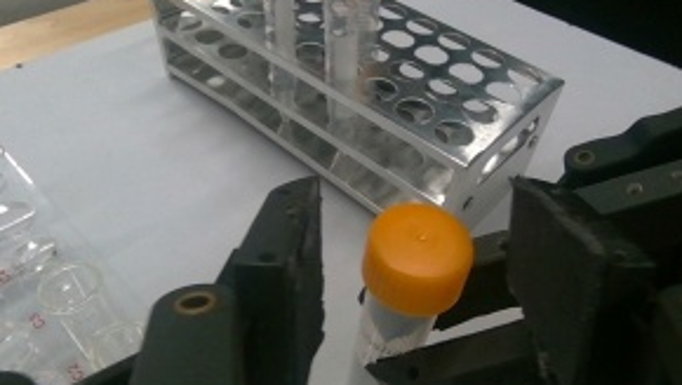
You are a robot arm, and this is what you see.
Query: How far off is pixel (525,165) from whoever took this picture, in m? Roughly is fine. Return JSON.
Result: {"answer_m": 0.31}
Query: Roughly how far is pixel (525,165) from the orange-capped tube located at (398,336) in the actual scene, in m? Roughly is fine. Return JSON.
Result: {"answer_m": 0.23}
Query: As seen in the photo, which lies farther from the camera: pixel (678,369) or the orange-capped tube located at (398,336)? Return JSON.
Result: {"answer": "orange-capped tube located at (398,336)"}
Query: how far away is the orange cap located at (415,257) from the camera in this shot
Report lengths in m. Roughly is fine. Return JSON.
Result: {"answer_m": 0.10}
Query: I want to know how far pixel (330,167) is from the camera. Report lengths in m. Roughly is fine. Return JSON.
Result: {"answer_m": 0.30}
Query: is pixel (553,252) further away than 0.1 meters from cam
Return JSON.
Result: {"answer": false}
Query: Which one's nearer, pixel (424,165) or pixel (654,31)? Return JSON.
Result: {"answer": "pixel (424,165)"}
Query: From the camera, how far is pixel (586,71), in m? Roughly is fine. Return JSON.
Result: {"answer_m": 0.42}
